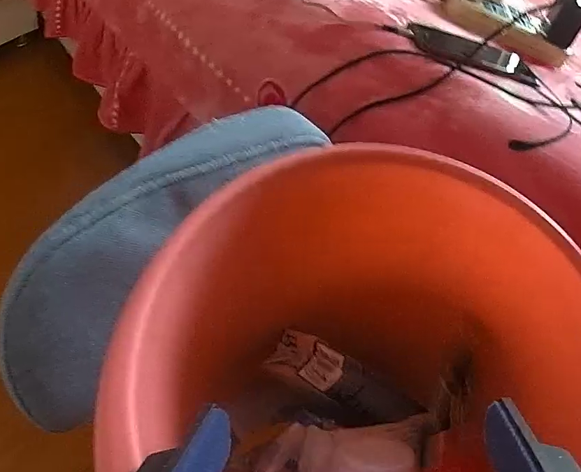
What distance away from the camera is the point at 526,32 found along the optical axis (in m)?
0.427

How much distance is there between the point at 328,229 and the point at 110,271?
0.346 ft

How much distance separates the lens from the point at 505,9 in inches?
17.99

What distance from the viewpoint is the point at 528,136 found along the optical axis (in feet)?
0.906

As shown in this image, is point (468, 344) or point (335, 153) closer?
point (335, 153)

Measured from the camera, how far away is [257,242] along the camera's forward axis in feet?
0.592

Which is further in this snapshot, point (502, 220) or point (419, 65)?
point (419, 65)

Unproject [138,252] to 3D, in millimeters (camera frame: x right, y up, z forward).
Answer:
(-72, -6, 195)

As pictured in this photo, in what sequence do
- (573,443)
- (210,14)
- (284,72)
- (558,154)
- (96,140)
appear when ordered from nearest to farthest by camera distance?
(573,443), (558,154), (284,72), (210,14), (96,140)

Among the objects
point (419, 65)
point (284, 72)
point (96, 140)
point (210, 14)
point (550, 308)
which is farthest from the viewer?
point (96, 140)

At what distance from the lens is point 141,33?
52.3cm

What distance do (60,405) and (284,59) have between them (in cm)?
32.3

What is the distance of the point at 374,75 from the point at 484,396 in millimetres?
257

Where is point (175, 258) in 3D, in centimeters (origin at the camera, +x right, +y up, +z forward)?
(-3.7, -0.6, 13.6)

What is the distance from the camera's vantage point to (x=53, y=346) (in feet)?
0.578

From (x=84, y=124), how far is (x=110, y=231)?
2.910ft

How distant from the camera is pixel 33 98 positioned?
98.4 centimetres

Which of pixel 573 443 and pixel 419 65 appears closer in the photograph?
pixel 573 443

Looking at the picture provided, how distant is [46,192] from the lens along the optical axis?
0.798 m

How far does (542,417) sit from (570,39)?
18.18 inches

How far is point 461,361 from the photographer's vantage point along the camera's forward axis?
0.785 feet

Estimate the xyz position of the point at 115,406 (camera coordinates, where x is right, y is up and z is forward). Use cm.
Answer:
(-4.9, -4.4, 10.3)

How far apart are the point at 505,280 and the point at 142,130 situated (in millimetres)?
565
